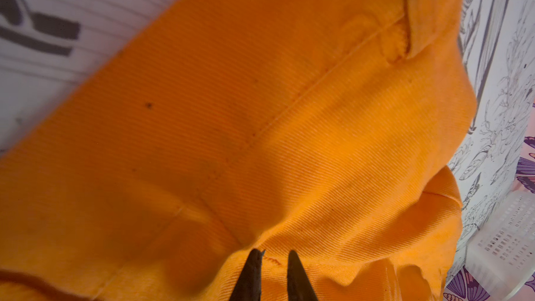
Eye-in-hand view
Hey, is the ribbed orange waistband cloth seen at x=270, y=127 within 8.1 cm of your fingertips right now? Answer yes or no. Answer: yes
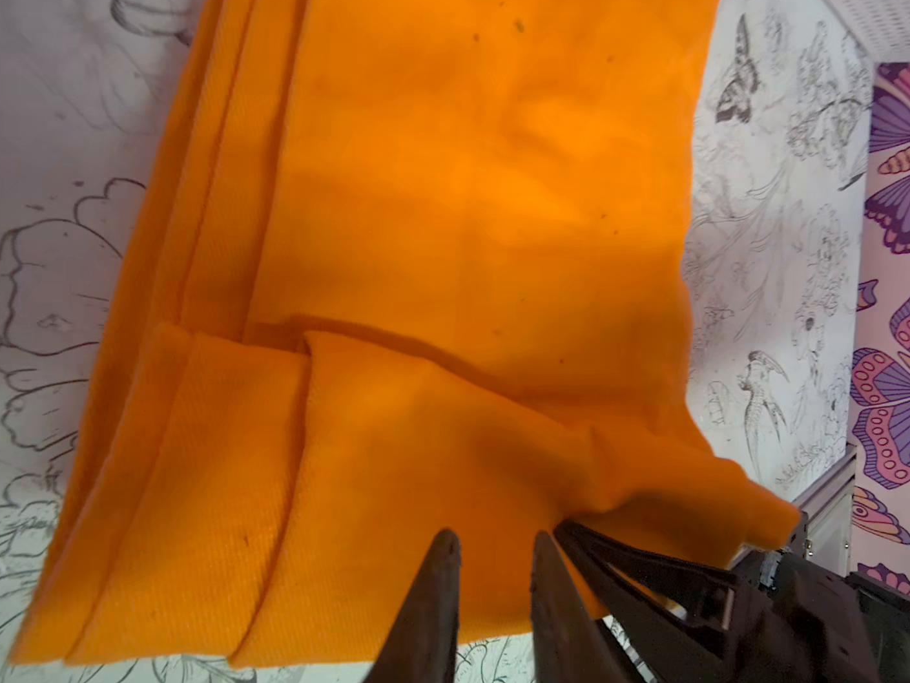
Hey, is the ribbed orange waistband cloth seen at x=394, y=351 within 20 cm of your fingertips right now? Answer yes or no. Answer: yes
